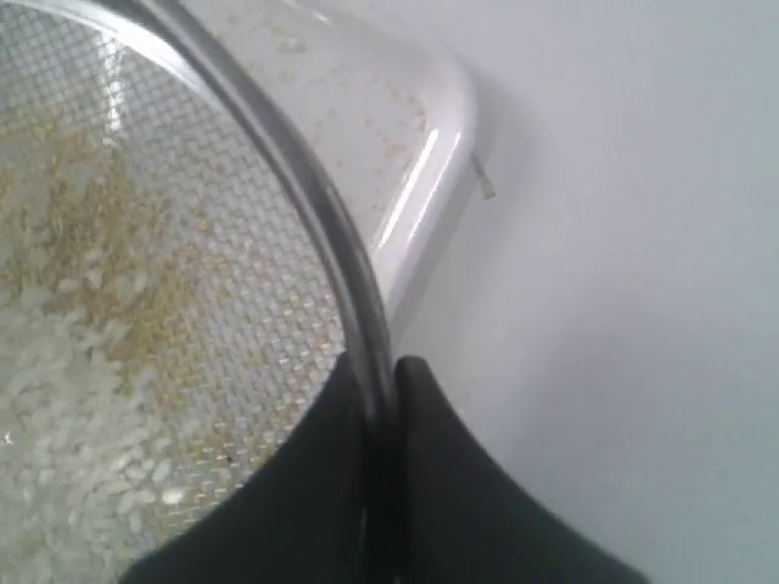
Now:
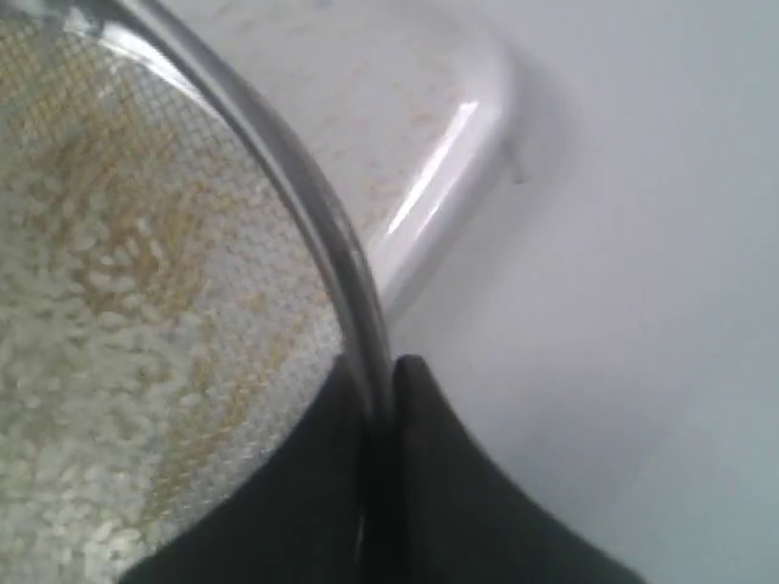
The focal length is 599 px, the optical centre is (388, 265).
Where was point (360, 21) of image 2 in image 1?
[317, 74]
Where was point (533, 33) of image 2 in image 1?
[478, 55]
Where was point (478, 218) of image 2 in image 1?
[458, 234]
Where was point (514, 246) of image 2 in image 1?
[496, 255]
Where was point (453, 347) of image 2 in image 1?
[455, 360]
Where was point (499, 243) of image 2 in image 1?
[482, 255]
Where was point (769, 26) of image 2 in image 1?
out of view
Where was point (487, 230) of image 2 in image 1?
[468, 244]
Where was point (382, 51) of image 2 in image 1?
[342, 97]
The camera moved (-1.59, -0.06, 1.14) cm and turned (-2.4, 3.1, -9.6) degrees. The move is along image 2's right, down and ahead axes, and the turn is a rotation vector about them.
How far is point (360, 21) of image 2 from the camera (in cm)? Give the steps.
Match in image 1: (317, 74)
Lens distortion: small
Corrected for the turn = (317, 74) rotated by (2.4, -3.1, 9.6) degrees = (319, 33)
Disparity in x = 319 - 360 = -41 px
Pixels from centre = 319 - 388 = -69 px
Depth = (focal length · move right - pixels from centre · move ahead) / disparity = (599 · (-1.59) - (-69) · 1.14) / (-41) = (-952.41 - (-78.66)) / (-41) = -873.75 / (-41) = 21.3 cm
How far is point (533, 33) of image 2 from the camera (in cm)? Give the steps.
Match in image 1: (478, 55)
Lens distortion: small
Corrected for the turn = (478, 55) rotated by (2.4, -3.1, 9.6) degrees = (482, 44)
Disparity in x = 482 - 533 = -51 px
Pixels from centre = 482 - 388 = 94 px
Depth = (focal length · move right - pixels from centre · move ahead) / disparity = (599 · (-1.59) - 94 · 1.14) / (-51) = (-952.41 - 107.16) / (-51) = -1059.57 / (-51) = 20.8 cm
